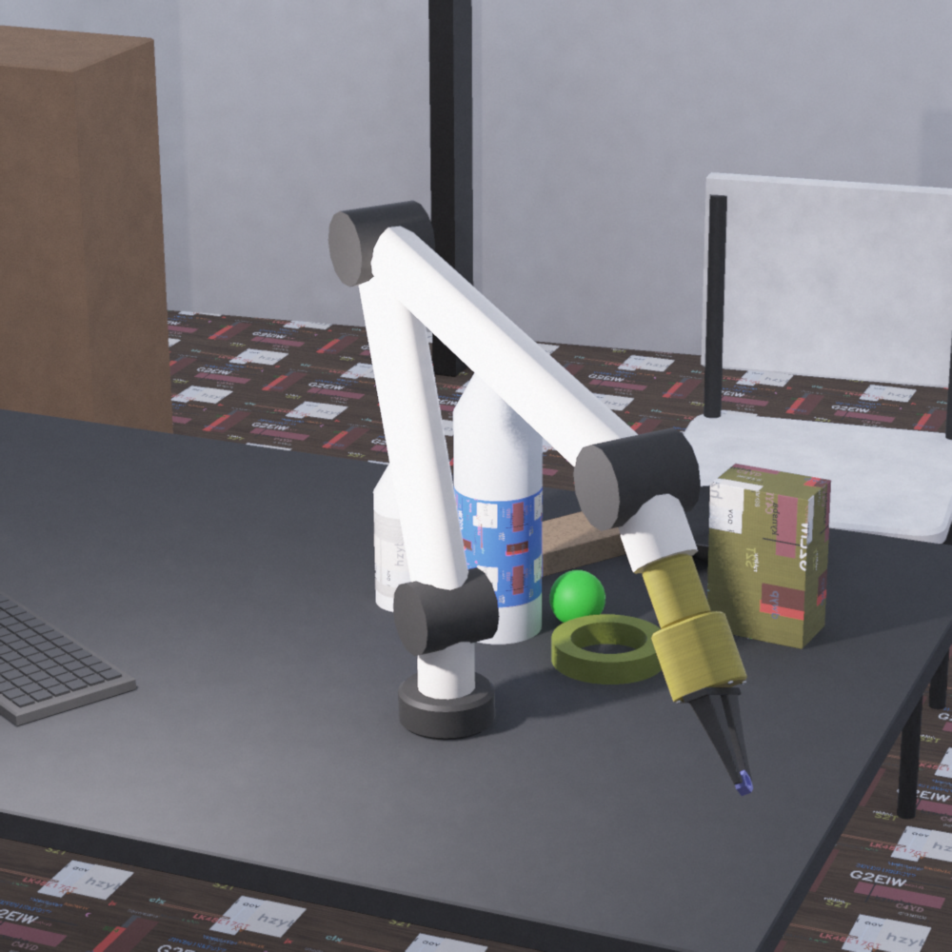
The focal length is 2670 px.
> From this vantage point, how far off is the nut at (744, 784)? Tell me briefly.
207 cm or so.
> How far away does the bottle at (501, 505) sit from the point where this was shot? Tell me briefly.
Around 264 cm.
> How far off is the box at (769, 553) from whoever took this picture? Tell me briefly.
I'd estimate 266 cm.
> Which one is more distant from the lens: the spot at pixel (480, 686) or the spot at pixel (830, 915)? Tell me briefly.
I think the spot at pixel (830, 915).
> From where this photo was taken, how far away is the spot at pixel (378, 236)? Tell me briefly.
Its depth is about 243 cm.
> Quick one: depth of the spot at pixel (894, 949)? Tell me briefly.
Around 361 cm.
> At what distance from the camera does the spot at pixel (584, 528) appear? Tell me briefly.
About 290 cm from the camera.
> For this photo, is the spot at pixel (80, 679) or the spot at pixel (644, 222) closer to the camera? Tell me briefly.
The spot at pixel (80, 679) sits closer.
